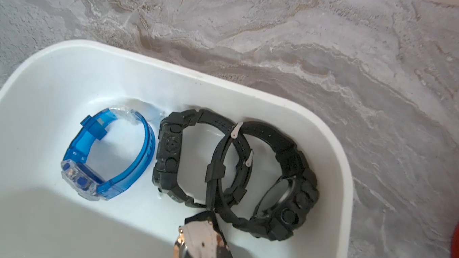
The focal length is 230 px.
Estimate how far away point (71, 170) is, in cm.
16.8
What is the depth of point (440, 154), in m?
0.203
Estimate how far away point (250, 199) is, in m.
0.190
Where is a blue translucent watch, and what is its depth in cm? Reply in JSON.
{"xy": [92, 187], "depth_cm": 16.9}
